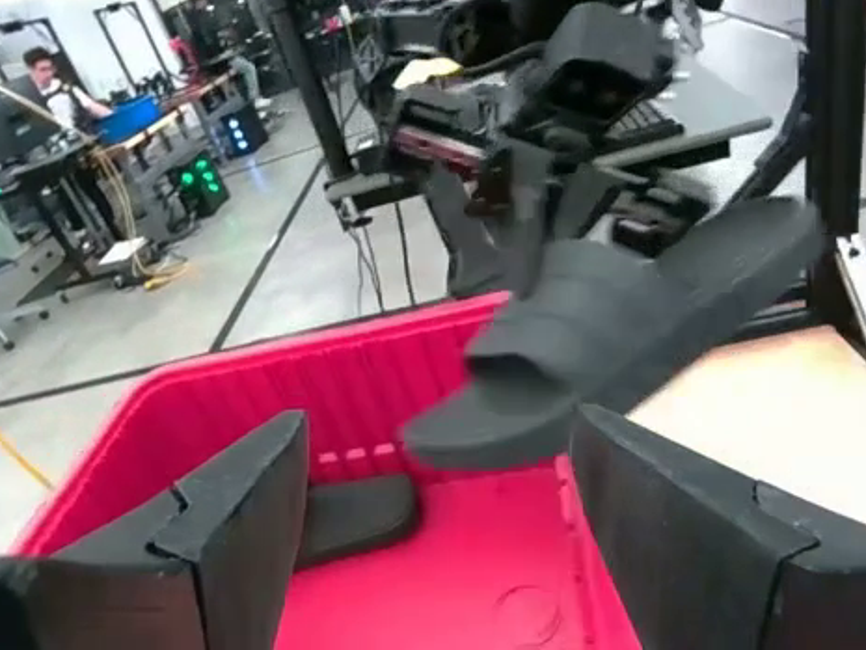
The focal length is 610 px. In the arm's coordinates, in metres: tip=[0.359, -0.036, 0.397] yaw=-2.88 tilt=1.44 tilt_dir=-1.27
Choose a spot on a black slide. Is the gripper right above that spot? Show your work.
Black slide: at (624, 313)
Spot straight below the gripper: below the picture
Gap right in the picture ~ 0.078 m
Gap up in the picture ~ 0.149 m
Picture right, in the arm's axes = (cos(yaw), sin(yaw)) = (cos(-2.88), sin(-2.88)) = (-0.966, -0.259)
Picture up, in the arm's axes = (-sin(yaw), cos(yaw)) = (0.259, -0.966)
Move = gap right * picture right + gap up * picture up = 0.078 * (-0.966, -0.259) + 0.149 * (0.259, -0.966) = (-0.037, -0.164) m
Goal = tip + move = (0.359, -0.036) + (-0.037, -0.164) = (0.322, -0.200) m
Distance to move = sqrt((-0.037)**2 + (-0.164)**2) = 0.168 m
Lined up (within 0.02 m)? 0.168 >= 0.02, so no
